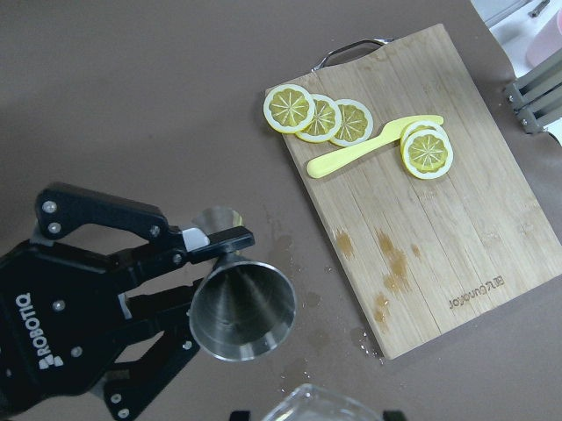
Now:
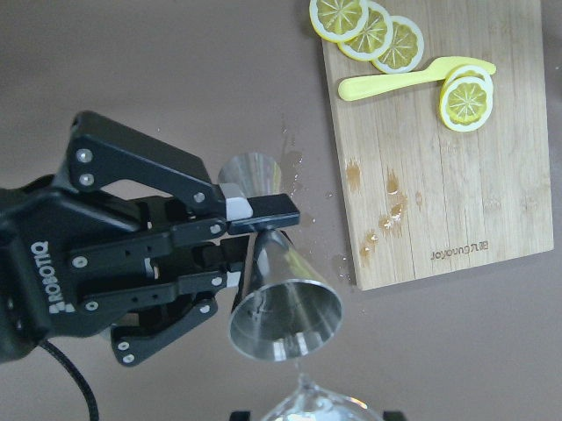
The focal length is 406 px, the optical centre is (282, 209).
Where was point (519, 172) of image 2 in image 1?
[503, 201]
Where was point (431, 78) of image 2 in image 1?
[387, 140]
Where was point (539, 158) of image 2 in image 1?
[517, 184]
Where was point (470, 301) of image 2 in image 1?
[510, 345]
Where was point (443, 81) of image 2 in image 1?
[399, 140]
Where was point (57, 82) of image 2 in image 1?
hidden
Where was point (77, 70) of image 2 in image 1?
hidden
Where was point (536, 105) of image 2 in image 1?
[494, 139]
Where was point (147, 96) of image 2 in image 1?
hidden
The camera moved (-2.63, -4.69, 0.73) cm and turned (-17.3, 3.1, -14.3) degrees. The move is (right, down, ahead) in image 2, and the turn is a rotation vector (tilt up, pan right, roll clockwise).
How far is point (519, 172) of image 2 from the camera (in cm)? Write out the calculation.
Same point in image 1: (503, 201)
Lens distortion: small
Corrected for the turn = (503, 201) rotated by (17.3, -3.1, 14.3) degrees = (492, 131)
Shift in y = 131 - 172 = -41 px
Pixels from centre = 131 - 209 = -78 px
Depth = (focal length * move down - pixels from centre * move ahead) / shift = (406 * (-4.69) - (-78) * 0.73) / (-41) = (-1904.14 - (-56.94)) / (-41) = -1847.2 / (-41) = 45.1 cm
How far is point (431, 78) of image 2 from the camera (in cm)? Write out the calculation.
Same point in image 1: (387, 140)
Lens distortion: small
Corrected for the turn = (387, 140) rotated by (17.3, -3.1, 14.3) degrees = (403, 35)
Shift in y = 35 - 78 = -43 px
Pixels from centre = 35 - 209 = -174 px
Depth = (focal length * move down - pixels from centre * move ahead) / shift = (406 * (-4.69) - (-174) * 0.73) / (-43) = (-1904.14 - (-127.02)) / (-43) = -1777.12 / (-43) = 41.3 cm
